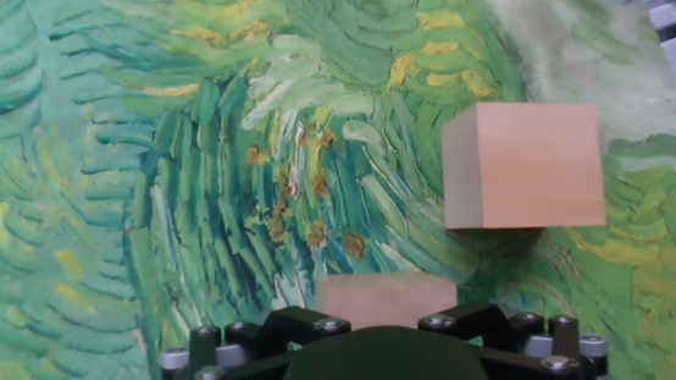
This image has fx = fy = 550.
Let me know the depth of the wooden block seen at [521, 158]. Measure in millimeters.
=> 253 millimeters
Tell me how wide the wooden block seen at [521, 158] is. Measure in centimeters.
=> 7.9 centimeters
